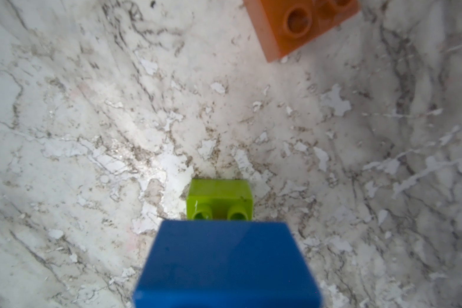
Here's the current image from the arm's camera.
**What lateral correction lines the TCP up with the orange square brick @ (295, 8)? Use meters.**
right 0.027

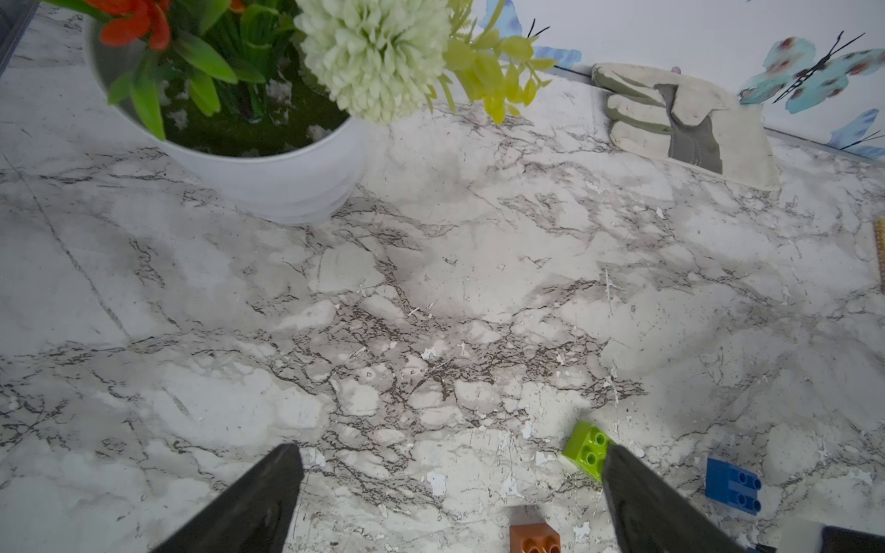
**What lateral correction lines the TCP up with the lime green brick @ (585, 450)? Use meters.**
right 0.109

